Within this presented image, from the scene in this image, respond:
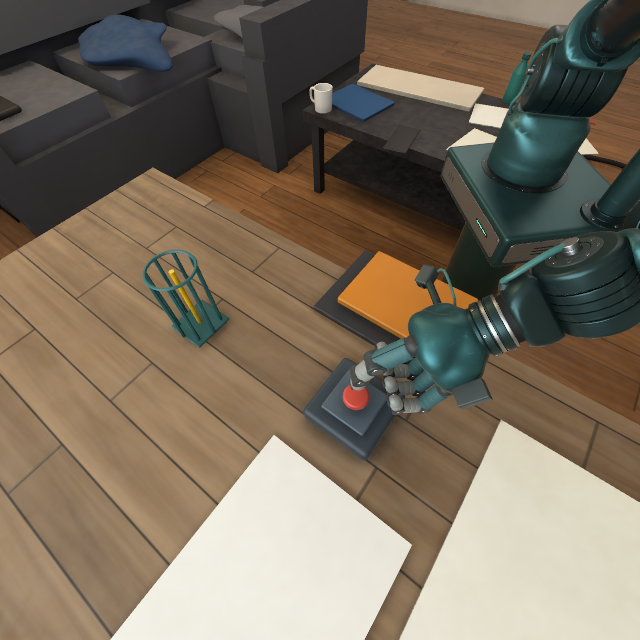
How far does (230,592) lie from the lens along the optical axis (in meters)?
0.395

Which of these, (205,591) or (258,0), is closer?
(205,591)

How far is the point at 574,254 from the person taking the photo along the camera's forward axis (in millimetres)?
301

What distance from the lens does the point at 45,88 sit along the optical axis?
5.315ft

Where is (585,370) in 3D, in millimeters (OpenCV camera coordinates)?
(1040, 198, 1354)

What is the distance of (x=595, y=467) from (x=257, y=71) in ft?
6.499

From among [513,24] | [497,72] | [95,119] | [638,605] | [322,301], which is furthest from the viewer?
[513,24]

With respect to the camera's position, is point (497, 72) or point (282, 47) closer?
point (282, 47)

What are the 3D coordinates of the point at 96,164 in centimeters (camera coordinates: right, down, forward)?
(-110.6, -77.0, 171.0)

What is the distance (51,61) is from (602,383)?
307.8cm

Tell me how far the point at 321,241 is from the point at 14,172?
4.464 ft

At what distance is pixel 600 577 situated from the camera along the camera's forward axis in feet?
1.295

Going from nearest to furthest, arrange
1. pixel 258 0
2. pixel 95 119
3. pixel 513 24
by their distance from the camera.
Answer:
1. pixel 95 119
2. pixel 258 0
3. pixel 513 24

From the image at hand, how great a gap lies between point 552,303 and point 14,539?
67.3cm

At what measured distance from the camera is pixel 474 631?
1.220 ft

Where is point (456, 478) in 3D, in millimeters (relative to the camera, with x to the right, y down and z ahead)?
(181, 210, 459)

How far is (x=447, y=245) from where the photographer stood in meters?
1.745

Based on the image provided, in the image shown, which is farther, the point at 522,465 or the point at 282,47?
the point at 282,47

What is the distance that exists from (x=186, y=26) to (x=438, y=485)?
2861 mm

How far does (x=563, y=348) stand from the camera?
140.9 cm

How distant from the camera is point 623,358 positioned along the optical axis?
4.523ft

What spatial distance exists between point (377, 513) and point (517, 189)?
67.4 centimetres

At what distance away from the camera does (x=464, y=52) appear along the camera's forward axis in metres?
3.027
